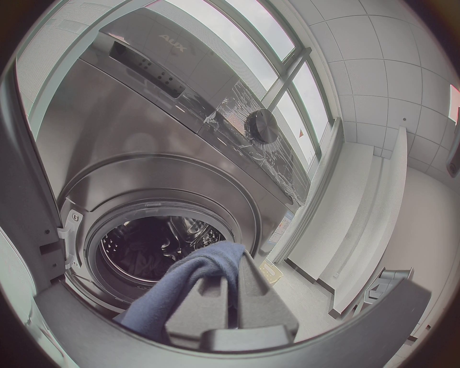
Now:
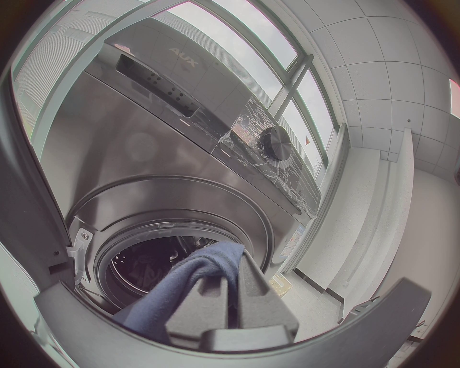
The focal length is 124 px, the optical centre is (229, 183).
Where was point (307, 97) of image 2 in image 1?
[302, 90]
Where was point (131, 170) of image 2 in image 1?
[119, 148]
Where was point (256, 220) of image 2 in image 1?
[243, 202]
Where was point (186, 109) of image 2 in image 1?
[174, 92]
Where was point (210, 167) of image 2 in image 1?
[196, 146]
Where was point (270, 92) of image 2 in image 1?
[265, 83]
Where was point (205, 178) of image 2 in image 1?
[191, 157]
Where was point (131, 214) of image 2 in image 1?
[119, 193]
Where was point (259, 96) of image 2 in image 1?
[253, 86]
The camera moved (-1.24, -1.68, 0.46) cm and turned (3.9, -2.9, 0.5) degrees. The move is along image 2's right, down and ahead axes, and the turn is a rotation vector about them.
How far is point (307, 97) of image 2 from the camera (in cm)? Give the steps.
Match in image 1: (302, 90)
Lens distortion: too large to triangulate
Depth ≈ 131.0 cm
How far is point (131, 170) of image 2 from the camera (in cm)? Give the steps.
Match in image 1: (119, 148)
Lens distortion: too large to triangulate
Depth ≈ 12.0 cm
